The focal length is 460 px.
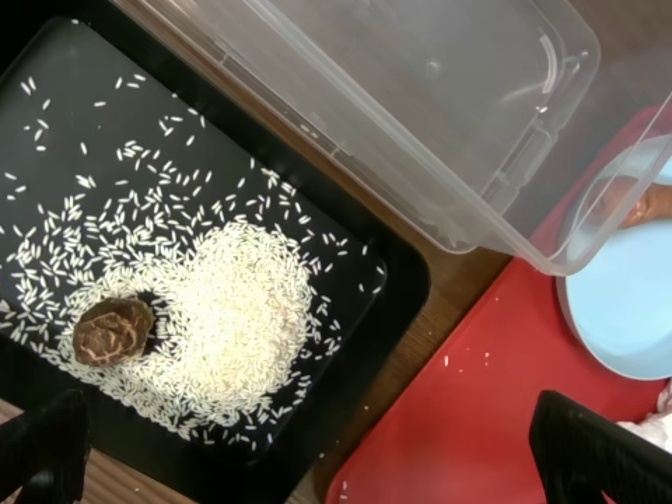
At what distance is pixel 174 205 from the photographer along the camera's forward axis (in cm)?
26.1

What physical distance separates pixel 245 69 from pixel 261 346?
0.168m

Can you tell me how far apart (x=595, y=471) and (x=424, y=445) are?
273 millimetres

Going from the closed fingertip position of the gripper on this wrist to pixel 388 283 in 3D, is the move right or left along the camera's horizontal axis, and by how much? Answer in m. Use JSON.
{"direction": "right", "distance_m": 0.040}

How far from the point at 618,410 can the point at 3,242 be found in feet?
1.500

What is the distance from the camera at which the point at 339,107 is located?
21.9 cm

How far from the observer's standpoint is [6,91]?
0.756ft

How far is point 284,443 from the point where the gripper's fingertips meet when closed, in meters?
0.214

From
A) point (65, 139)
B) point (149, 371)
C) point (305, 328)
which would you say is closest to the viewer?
point (65, 139)

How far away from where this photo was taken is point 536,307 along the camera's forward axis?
34.6 centimetres

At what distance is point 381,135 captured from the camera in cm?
19.5

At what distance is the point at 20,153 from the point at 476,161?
0.279 metres

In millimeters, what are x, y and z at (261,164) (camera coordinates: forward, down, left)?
(274, -53, 46)

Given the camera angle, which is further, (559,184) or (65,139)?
(559,184)

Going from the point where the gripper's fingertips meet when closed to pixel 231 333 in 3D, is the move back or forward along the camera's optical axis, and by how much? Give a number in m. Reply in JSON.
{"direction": "forward", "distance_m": 0.182}

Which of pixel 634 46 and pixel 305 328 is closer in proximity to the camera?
pixel 305 328

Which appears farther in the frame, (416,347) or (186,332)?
(416,347)

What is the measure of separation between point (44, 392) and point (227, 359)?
10.0cm

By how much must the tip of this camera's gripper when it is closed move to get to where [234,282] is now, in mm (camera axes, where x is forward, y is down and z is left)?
(179, -16, 56)

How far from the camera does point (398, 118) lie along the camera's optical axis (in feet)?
0.977

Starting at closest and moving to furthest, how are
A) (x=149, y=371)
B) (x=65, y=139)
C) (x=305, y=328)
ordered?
1. (x=65, y=139)
2. (x=149, y=371)
3. (x=305, y=328)

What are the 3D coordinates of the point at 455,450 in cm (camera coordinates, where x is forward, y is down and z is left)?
(33.7, 14.6, -8.8)

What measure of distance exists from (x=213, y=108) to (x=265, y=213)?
0.221ft

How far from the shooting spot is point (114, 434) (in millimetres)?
242

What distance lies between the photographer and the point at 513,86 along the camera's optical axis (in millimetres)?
319

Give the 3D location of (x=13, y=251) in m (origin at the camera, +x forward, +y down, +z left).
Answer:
(0.238, 0.000, 0.176)

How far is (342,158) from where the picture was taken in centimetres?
28.8
